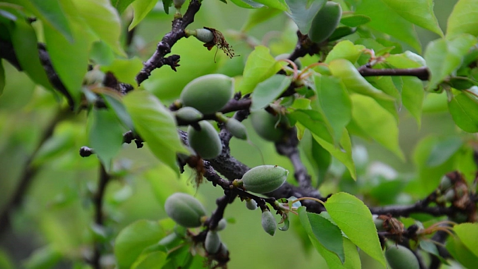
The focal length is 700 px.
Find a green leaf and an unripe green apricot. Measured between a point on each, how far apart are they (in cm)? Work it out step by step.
Green leaf: pixel (154, 126), depth ≈ 28.4 cm
Unripe green apricot: pixel (208, 93), depth ≈ 32.2 cm
Difference in the image plane ≈ 2.5 cm
Depth difference = 32.2 − 28.4 = 3.8 cm
Straight-line distance = √(difference in the image plane² + depth difference²) = √(2.5² + 3.8²) = 4.5 cm
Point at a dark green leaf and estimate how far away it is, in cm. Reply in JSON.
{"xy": [269, 91], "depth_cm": 33.4}
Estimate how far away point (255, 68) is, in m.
0.354
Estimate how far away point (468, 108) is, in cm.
36.6
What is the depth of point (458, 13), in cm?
35.9
